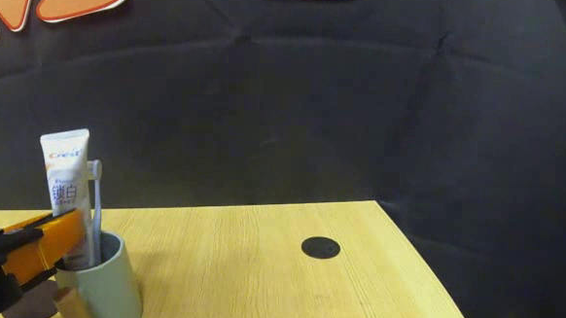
- From where this photo was taken, how far away is the cup located at (109, 288)?
- About 21.2 cm.
- Which is the far one, pixel (272, 251) or pixel (345, 173)?
- Pixel (345, 173).
- I'd like to know which is nearer the camera: pixel (308, 312) or pixel (0, 81).
- Pixel (308, 312).
- How much distance separates the camera from pixel (295, 76)?
- About 43.1 cm.
- For this image, determine the depth of pixel (310, 269).
- About 35.4 cm.
- Give an estimate of the distance between pixel (308, 312) and the cup located at (109, 288).
- About 19.6 cm.
- Calculate the distance from pixel (160, 260) to pixel (0, 81).
- About 44.3 cm.
